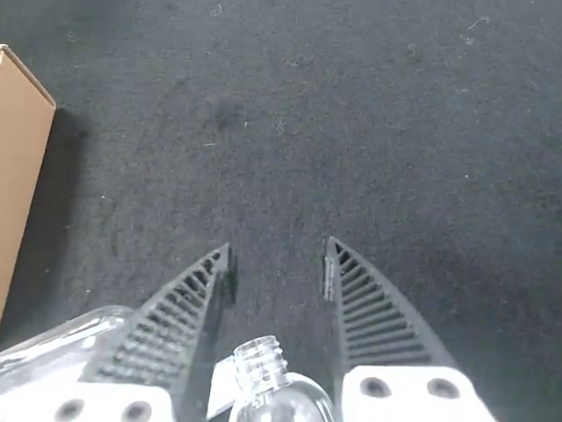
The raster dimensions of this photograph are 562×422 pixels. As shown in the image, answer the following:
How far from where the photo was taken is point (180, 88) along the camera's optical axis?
0.26 m

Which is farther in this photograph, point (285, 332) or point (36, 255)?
point (36, 255)

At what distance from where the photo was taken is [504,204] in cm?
20.3

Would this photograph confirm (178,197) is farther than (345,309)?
Yes

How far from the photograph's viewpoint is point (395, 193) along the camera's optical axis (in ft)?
0.70

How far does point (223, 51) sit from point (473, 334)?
225mm

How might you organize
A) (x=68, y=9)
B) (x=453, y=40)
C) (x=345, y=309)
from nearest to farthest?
(x=345, y=309) < (x=453, y=40) < (x=68, y=9)

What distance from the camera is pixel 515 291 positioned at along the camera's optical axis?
18.4 cm

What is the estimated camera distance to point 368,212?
0.21 m

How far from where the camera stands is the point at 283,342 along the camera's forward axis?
18.6cm

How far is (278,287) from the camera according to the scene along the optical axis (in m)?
0.20

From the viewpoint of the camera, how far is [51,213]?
232mm

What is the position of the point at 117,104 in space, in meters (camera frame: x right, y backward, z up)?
(-0.107, -0.264, 0.070)

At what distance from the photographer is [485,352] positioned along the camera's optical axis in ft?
0.57

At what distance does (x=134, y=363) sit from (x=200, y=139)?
17.1 centimetres

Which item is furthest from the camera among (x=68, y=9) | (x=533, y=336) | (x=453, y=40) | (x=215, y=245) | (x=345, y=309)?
(x=68, y=9)

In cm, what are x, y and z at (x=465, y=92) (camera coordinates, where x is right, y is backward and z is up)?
(10.7, -23.6, 6.9)

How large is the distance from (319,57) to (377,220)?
0.394 feet

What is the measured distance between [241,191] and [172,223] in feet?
0.14

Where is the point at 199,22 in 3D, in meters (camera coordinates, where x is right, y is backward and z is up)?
(-0.059, -0.290, 0.136)

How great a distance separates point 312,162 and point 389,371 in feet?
0.51

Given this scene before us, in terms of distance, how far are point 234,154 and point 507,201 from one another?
0.15 m

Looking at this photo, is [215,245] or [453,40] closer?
[215,245]
